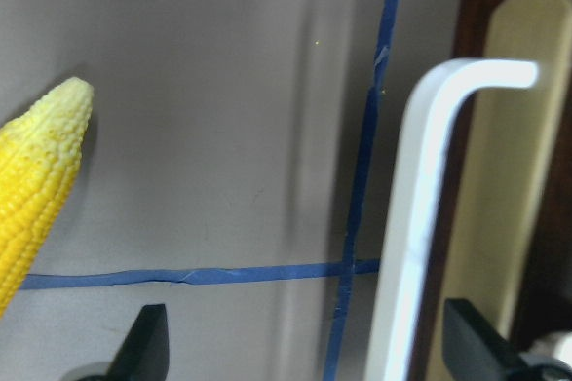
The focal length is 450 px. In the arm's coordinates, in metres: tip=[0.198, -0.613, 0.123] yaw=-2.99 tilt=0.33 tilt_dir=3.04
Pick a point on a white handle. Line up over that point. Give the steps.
White handle: pixel (420, 206)
Spot straight below the gripper: (225, 208)
Error right in the picture ≈ 0.027 m
Error up in the picture ≈ 0.044 m
Picture right, in the arm's axes = (cos(yaw), sin(yaw)) = (cos(-2.99), sin(-2.99)) = (-0.989, -0.151)
Picture up, in the arm's axes = (-sin(yaw), cos(yaw)) = (0.151, -0.989)
Move = error right × picture right + error up × picture up = 0.027 × (-0.989, -0.151) + 0.044 × (0.151, -0.989) = (-0.020, -0.048) m
Goal = tip + move = (0.198, -0.613) + (-0.020, -0.048) = (0.178, -0.661) m
Distance to move = √((-0.020)² + (-0.048)²) = 0.052 m
Lined up to begin with (within 0.02 m)? 0.052 ≥ 0.02, so no
